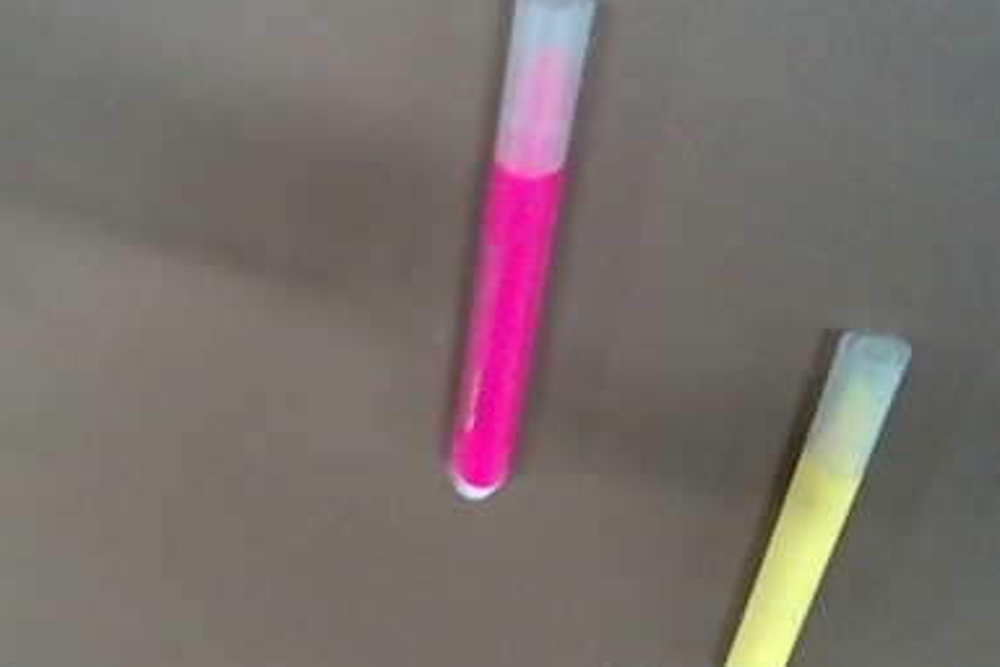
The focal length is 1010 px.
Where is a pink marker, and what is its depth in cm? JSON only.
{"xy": [553, 22], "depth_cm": 20.0}
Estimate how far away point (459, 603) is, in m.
0.316
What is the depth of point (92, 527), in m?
0.324
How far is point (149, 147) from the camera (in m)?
0.239
